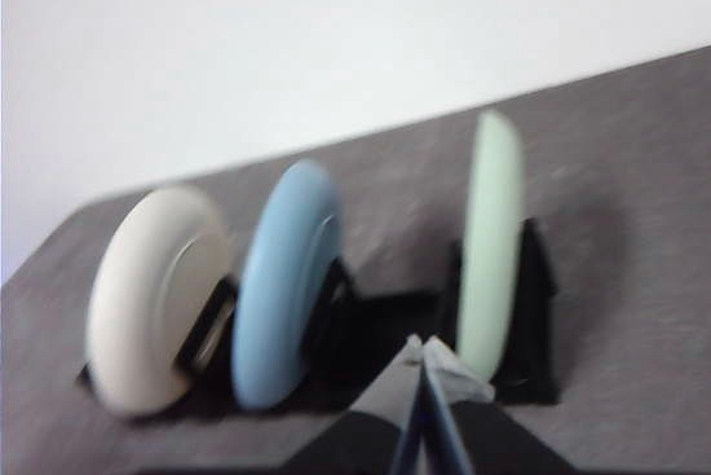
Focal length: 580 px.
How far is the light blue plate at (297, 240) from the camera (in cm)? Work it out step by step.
True size: about 18.4 cm
Edges: (249, 408), (320, 166)
Apparent size = sqrt((320 - 249)^2 + (408 - 166)^2) = 252 px
Distance = focal length * true size / apparent size = 580 * 18.4 / 252 = 42.3 cm
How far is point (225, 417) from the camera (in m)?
0.515
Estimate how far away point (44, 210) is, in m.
1.021
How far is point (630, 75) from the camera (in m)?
0.698
